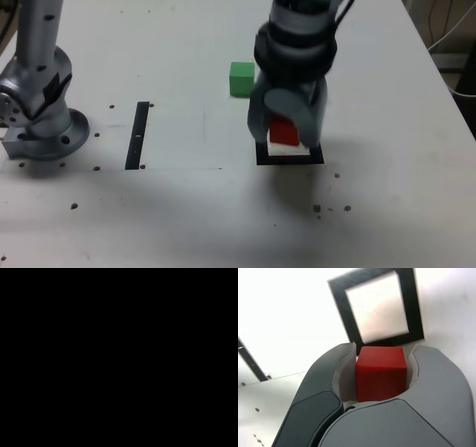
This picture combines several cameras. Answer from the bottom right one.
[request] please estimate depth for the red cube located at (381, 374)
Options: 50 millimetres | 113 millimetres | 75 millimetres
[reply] 113 millimetres
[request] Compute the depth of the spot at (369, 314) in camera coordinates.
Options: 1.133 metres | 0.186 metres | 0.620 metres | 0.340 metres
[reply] 0.186 metres
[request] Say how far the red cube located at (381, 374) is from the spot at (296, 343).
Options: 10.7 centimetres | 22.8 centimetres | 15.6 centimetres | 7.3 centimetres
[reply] 15.6 centimetres
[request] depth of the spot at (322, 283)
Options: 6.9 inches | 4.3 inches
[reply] 6.9 inches
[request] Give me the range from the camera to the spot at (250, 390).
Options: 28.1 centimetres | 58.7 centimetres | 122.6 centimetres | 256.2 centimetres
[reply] 28.1 centimetres
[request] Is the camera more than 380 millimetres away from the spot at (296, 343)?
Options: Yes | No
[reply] No
